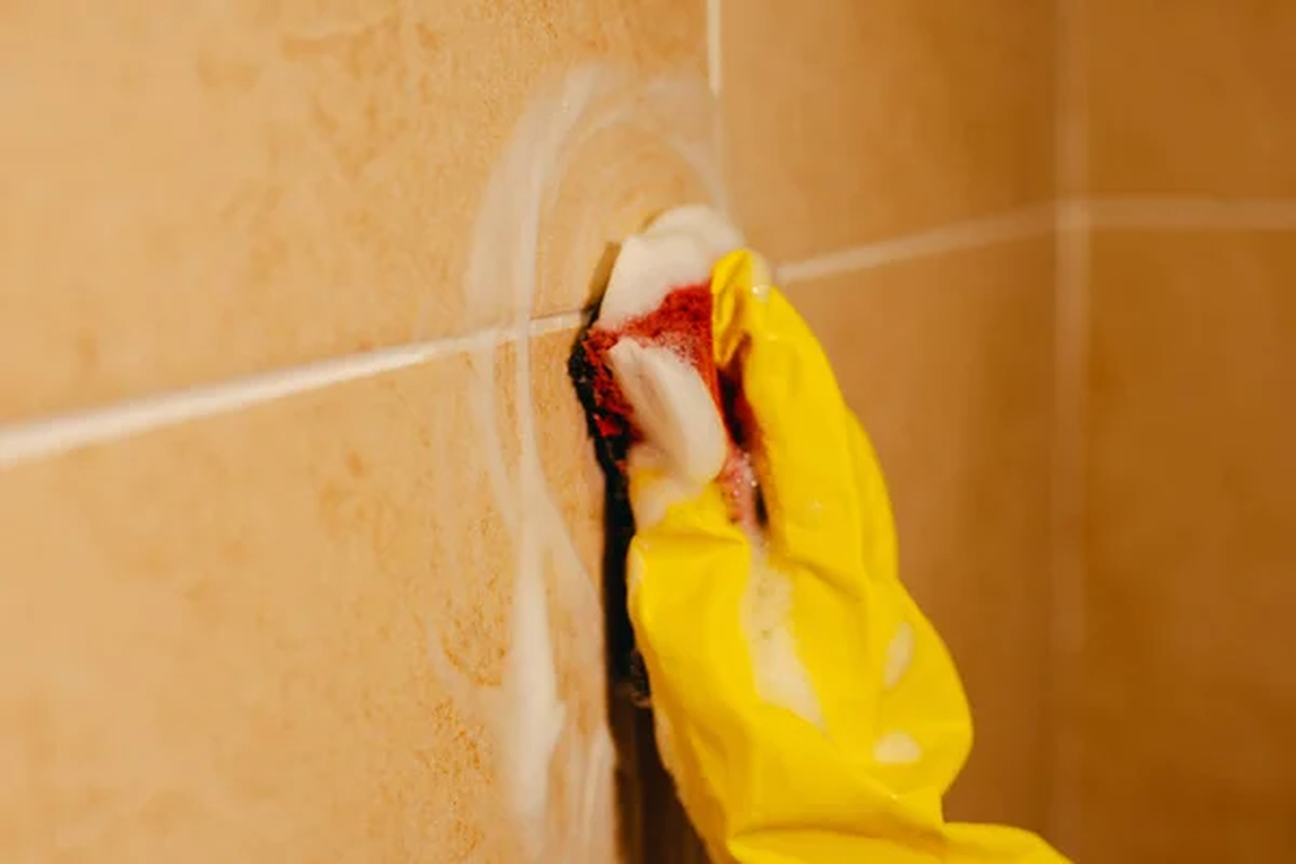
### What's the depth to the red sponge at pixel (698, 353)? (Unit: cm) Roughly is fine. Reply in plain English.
About 66 centimeters.

